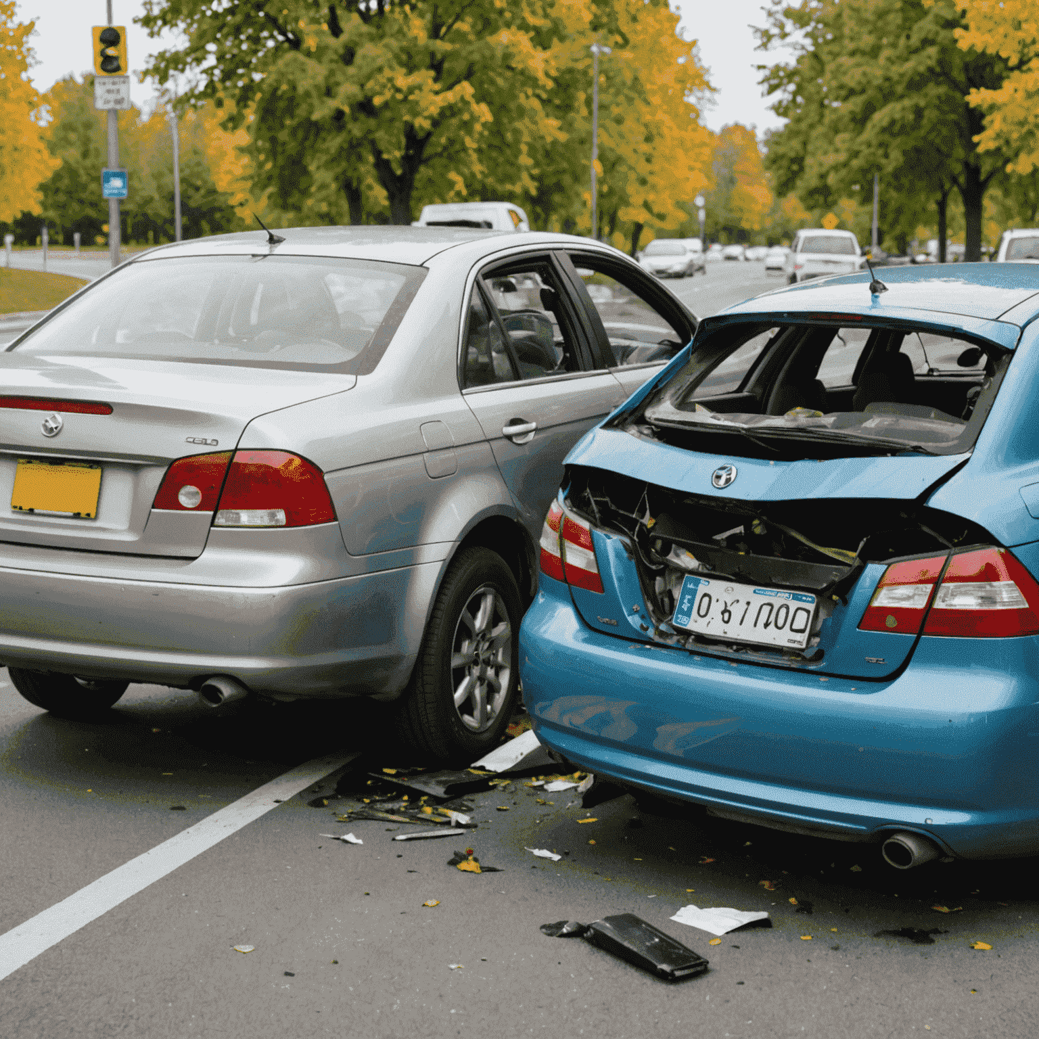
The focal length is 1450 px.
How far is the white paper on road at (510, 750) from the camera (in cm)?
502.0
